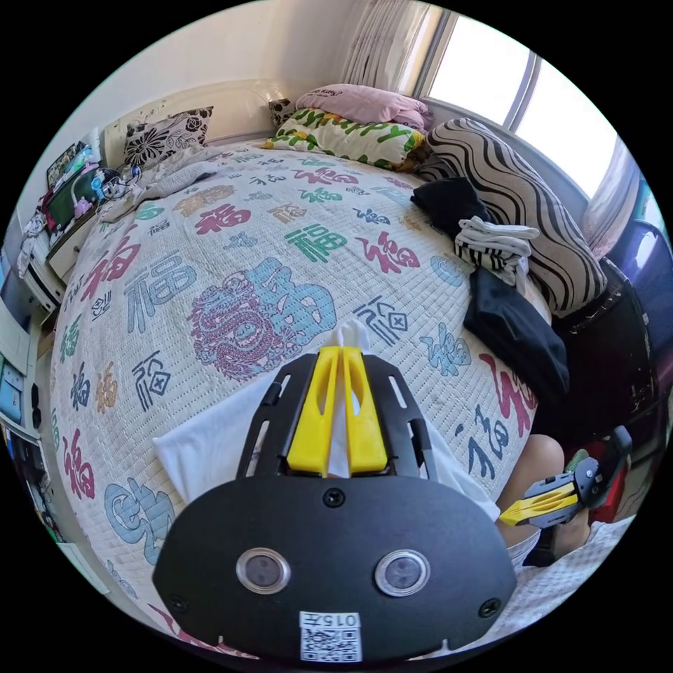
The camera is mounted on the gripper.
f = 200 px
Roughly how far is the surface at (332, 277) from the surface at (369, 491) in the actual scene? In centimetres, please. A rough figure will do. approx 30cm
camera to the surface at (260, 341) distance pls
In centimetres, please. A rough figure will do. I'd estimate 24cm.
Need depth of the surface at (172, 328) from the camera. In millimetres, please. Somewhere near 220mm.
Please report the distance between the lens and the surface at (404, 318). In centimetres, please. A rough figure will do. It's 30cm away.
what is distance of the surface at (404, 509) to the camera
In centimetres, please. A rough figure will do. It's 4cm away.
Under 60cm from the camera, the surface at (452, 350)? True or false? True
